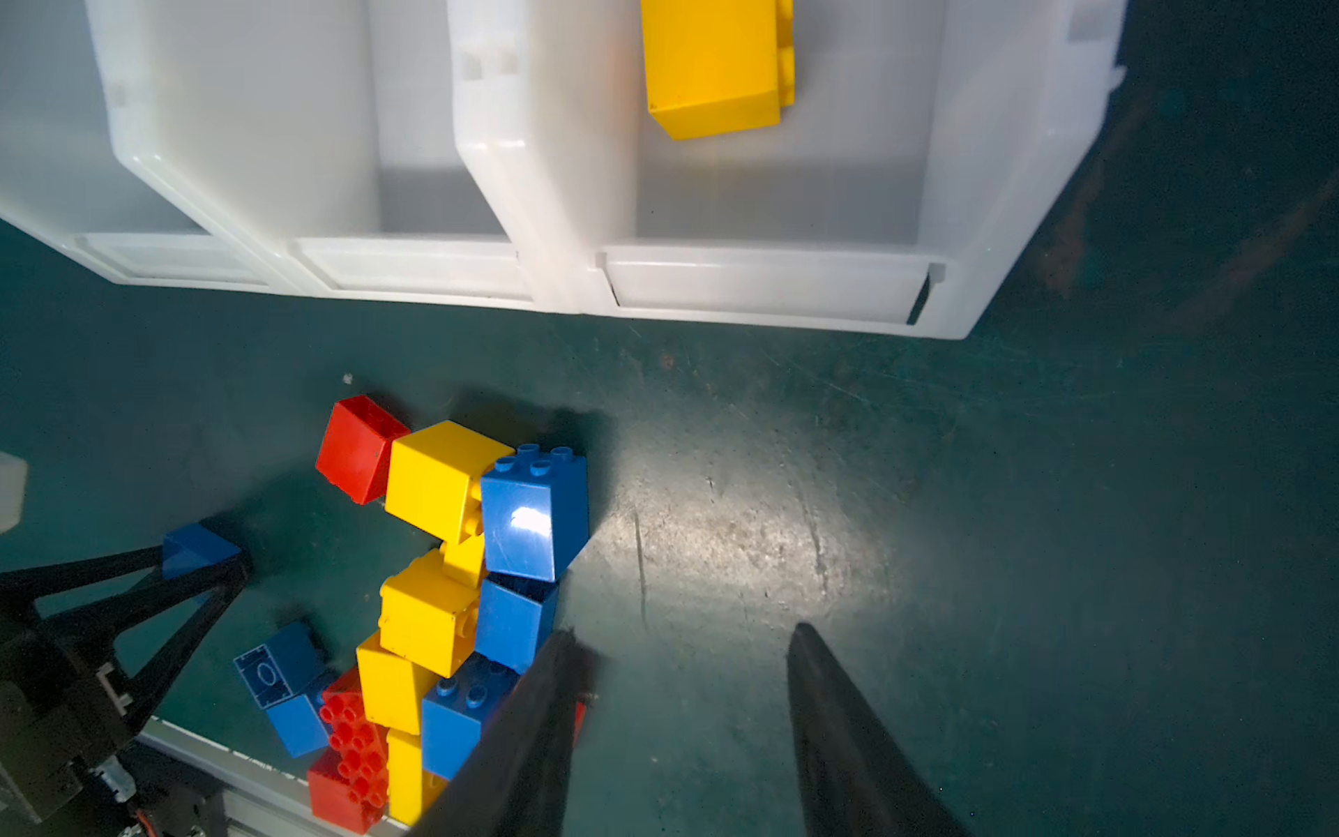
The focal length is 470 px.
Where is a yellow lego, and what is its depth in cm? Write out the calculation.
Location: (718, 47)
Edges: (646, 70), (794, 66)
Size in pixels = √((794 - 646)² + (70 - 66)²) = 148 px
Physical size ≈ 4.3 cm
Distance from the camera = focal length × physical size / size in pixels = 470 × 4.3 / 148 = 13.7 cm
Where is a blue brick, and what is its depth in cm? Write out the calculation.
Location: (281, 667)
Edges: (247, 685), (314, 647)
Size in pixels = √((314 - 247)² + (685 - 647)²) = 77 px
Physical size ≈ 4.2 cm
Distance from the camera = focal length × physical size / size in pixels = 470 × 4.2 / 77 = 25.6 cm
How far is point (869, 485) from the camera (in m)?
0.178
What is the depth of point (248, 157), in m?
0.156
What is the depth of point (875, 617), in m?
0.187
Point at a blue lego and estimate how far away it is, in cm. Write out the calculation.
Location: (537, 503)
Edges: (482, 514), (588, 511)
Size in pixels = √((588 - 482)² + (514 - 511)²) = 106 px
Physical size ≈ 4.2 cm
Distance from the camera = focal length × physical size / size in pixels = 470 × 4.2 / 106 = 18.6 cm
